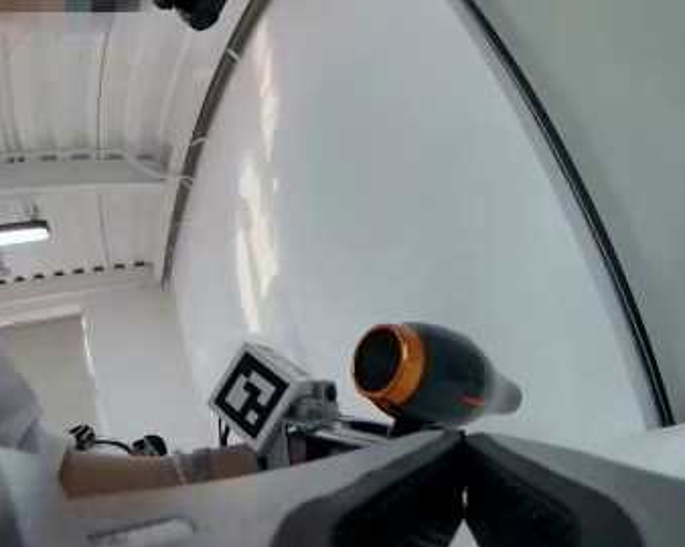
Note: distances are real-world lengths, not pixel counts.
distance from point (481,195) to point (359,100): 45.8 centimeters
depth to point (633,94): 35.1 centimeters
measured depth of point (284,130): 111.0 centimeters
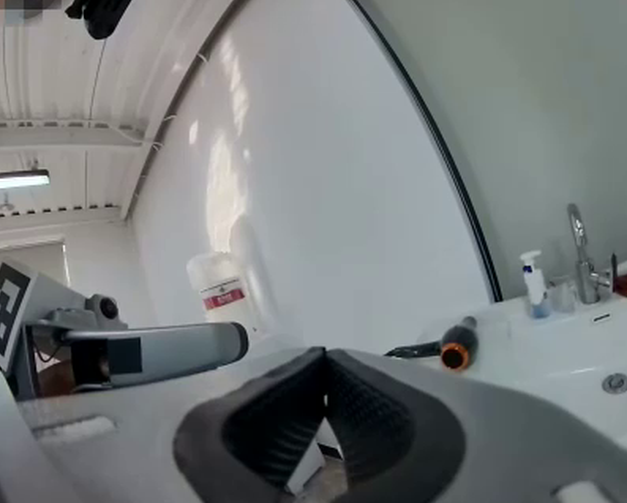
distance from point (142,249) to point (433,277): 372.2 centimeters
depth to point (142,249): 306.9 centimeters
measured depth of point (326,358): 10.7 centimeters
